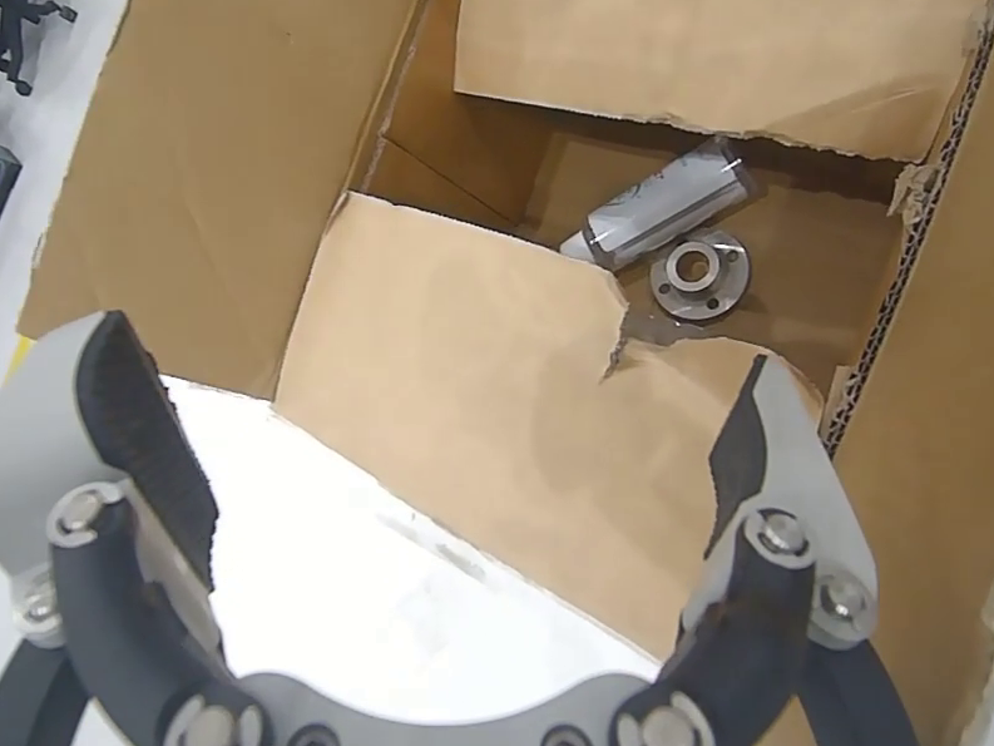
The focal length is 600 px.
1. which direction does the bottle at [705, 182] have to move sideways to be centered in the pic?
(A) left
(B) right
(A)
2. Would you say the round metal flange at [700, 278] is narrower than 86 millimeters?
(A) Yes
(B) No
(A)
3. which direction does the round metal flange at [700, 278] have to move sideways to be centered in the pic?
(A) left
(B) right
(A)
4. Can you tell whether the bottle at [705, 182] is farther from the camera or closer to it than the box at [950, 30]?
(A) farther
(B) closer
(A)
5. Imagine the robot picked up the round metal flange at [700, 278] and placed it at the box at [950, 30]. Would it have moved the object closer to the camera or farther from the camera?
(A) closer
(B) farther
(A)
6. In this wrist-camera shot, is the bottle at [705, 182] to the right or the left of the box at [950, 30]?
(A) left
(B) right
(A)
